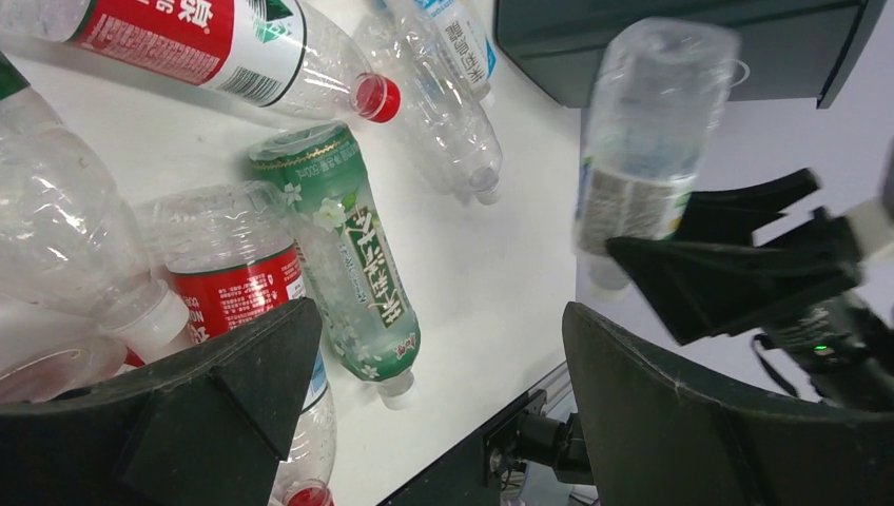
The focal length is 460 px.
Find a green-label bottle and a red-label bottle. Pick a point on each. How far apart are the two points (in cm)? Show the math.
Green-label bottle: at (349, 265), depth ≈ 28.7 cm
Red-label bottle: at (237, 286), depth ≈ 22.3 cm
Difference in the image plane ≈ 4.2 cm
Depth difference = 28.7 - 22.3 = 6.4 cm
Distance = sqrt(difference in the image plane^2 + depth difference^2) = sqrt(4.2^2 + 6.4^2) = 7.7 cm
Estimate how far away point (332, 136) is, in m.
0.261
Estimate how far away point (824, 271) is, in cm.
23.5
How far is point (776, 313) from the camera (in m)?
0.259
